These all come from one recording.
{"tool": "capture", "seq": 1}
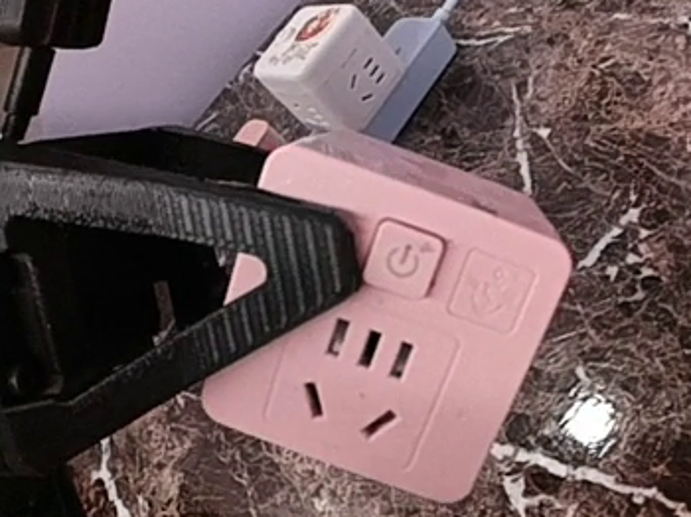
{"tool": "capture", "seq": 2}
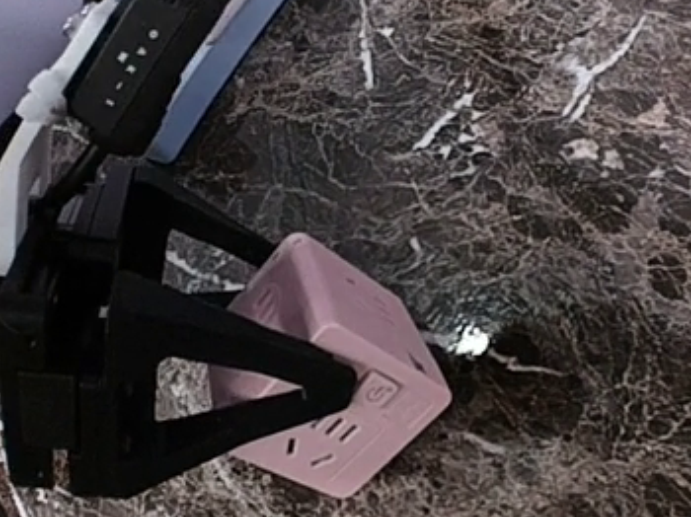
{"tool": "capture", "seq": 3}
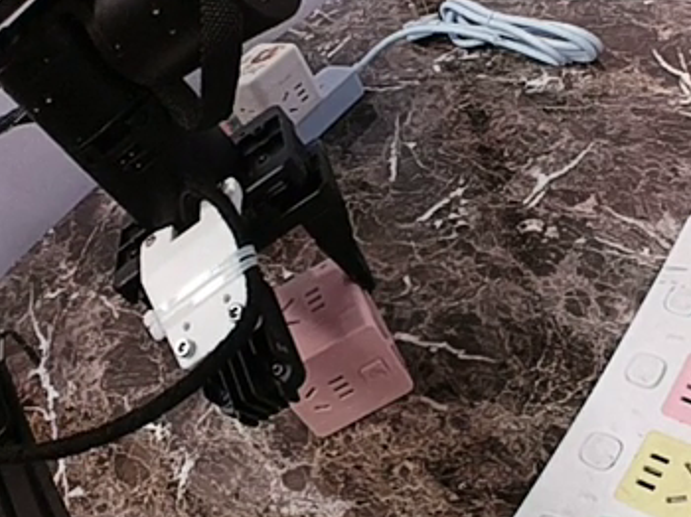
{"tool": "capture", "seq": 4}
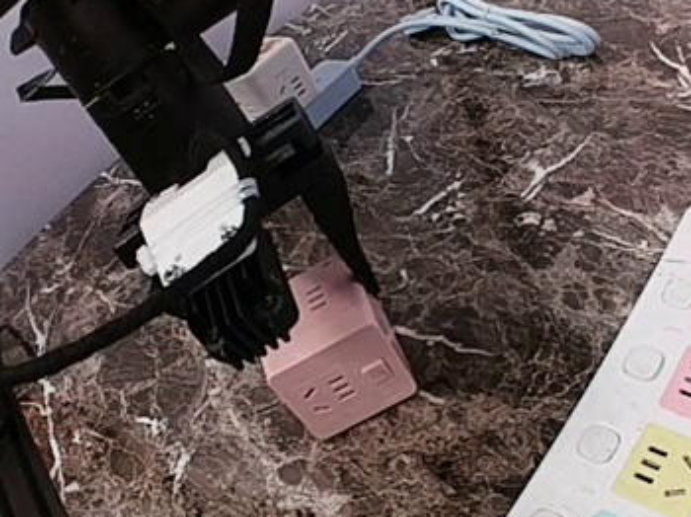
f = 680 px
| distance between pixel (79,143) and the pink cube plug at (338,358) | 56 centimeters |
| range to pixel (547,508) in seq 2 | 22 centimeters |
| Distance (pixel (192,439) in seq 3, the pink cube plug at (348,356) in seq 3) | 13 centimeters |
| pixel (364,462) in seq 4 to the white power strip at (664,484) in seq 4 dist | 15 centimeters |
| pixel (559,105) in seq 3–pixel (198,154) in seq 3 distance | 30 centimeters |
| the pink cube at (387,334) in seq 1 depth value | 12 centimeters |
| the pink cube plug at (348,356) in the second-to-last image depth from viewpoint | 33 centimeters |
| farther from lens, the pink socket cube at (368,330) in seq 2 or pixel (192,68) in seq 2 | pixel (192,68) in seq 2 |
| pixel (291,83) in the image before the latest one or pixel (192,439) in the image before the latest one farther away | pixel (291,83) in the image before the latest one |
